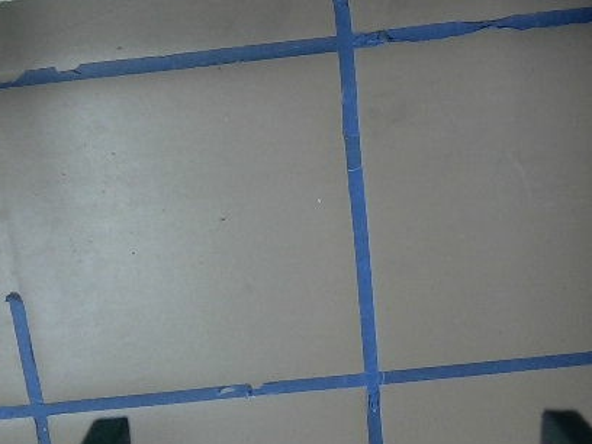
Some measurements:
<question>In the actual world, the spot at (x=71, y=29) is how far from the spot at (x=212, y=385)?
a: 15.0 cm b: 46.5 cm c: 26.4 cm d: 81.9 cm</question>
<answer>c: 26.4 cm</answer>
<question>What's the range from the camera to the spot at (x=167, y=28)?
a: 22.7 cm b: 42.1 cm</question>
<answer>b: 42.1 cm</answer>
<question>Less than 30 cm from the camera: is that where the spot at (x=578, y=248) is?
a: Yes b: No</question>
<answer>b: No</answer>
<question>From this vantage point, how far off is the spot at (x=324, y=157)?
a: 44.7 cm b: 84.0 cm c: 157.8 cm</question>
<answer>a: 44.7 cm</answer>
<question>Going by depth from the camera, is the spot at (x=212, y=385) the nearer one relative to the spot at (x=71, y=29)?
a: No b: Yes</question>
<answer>a: No</answer>
